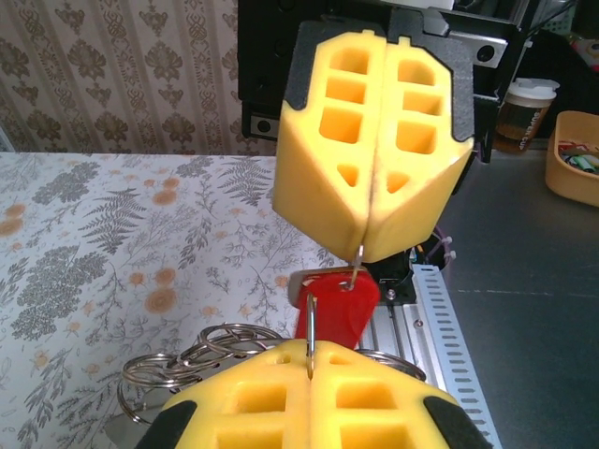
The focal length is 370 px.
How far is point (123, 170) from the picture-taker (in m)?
0.687

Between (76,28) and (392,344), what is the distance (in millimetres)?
725

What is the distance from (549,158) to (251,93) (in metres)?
0.707

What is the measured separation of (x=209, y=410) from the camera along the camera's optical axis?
0.062m

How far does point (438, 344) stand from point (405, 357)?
4.7 centimetres

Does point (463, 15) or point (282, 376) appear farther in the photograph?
point (463, 15)

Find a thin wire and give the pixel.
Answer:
(357, 268)

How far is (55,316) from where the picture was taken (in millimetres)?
458

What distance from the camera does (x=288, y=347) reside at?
0.085m

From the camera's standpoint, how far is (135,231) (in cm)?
57.1

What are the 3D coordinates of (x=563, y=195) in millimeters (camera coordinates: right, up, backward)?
(469, 52, -649)

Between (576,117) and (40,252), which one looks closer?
(40,252)

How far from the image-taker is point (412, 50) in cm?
10.6

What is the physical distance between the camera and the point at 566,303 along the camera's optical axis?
492 mm

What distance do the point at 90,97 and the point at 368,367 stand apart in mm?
823

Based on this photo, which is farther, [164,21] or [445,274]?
[164,21]

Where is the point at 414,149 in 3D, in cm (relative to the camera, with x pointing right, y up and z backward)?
(3.0, 2.1, -9.8)

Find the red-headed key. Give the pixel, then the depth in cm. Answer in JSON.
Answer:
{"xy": [342, 309], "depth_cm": 10.5}

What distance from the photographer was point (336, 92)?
0.328ft
